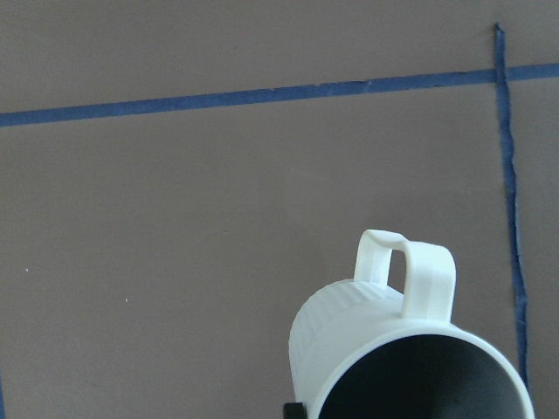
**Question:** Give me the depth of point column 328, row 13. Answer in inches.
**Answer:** 11.5 in

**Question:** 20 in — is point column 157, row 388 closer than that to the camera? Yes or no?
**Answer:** yes

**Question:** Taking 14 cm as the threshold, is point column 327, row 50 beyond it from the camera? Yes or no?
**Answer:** yes

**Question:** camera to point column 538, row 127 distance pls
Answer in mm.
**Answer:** 293 mm

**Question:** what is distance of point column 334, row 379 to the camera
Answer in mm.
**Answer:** 153 mm

